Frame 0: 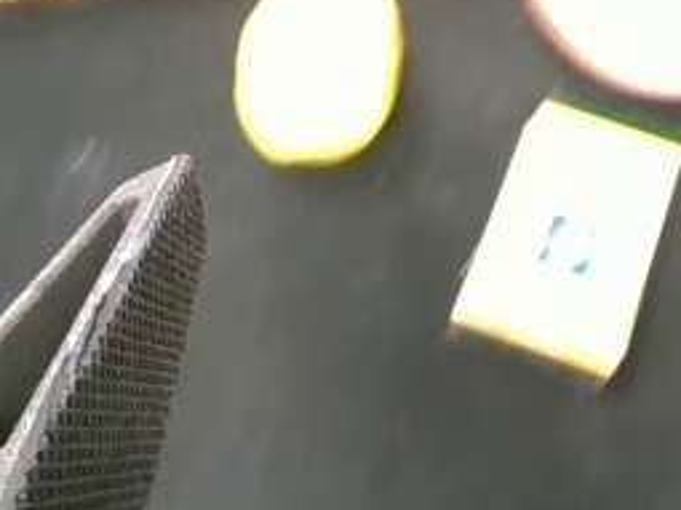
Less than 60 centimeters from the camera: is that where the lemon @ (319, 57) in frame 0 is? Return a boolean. True
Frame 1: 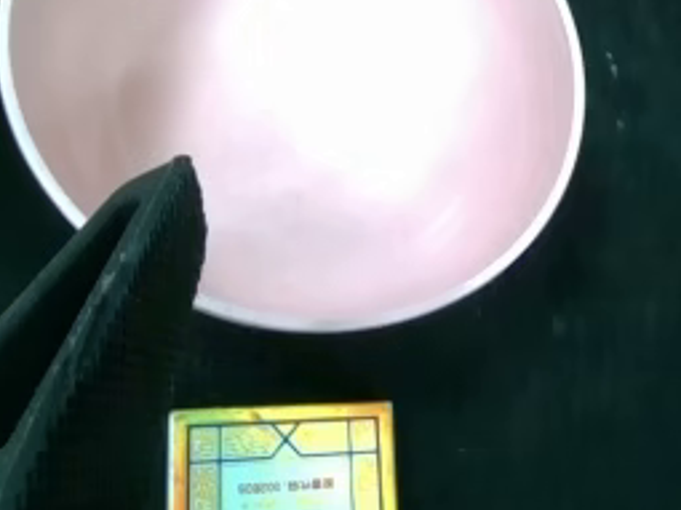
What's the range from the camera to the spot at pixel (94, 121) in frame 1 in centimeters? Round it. Roughly 25 centimeters.
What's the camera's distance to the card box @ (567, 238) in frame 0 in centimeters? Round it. I'd estimate 31 centimeters.
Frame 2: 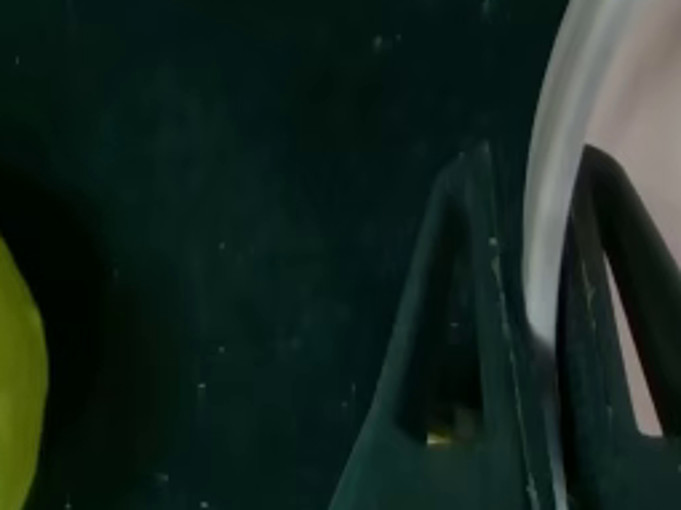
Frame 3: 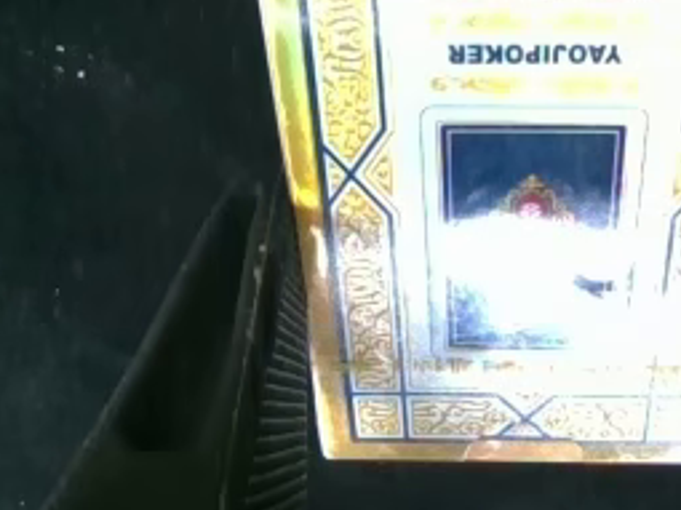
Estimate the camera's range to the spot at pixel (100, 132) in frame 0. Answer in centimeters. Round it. About 36 centimeters from the camera.
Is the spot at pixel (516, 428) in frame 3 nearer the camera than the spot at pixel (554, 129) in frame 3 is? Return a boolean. False
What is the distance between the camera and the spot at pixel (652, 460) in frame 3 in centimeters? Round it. 13 centimeters or so.
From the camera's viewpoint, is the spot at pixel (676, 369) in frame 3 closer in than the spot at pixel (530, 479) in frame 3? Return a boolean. True
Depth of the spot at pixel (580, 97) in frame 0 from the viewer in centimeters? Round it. Depth: 36 centimeters.
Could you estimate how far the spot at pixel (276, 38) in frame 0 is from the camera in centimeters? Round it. Roughly 34 centimeters from the viewpoint.
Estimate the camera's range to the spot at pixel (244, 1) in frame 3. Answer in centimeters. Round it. Roughly 11 centimeters from the viewpoint.
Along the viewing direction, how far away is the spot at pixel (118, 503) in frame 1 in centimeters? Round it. Maybe 9 centimeters.
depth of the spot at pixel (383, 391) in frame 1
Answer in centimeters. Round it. The camera is 27 centimeters from the spot at pixel (383, 391) in frame 1.
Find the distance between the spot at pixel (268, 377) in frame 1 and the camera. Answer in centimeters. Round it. That's 26 centimeters.
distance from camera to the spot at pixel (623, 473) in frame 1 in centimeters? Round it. 27 centimeters from the camera.
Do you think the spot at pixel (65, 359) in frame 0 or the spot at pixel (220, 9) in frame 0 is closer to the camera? The spot at pixel (65, 359) in frame 0 is nearer.
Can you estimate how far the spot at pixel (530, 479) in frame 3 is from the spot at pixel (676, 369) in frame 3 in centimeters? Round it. I get 4 centimeters.
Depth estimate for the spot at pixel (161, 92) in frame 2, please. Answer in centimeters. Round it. It's 16 centimeters away.
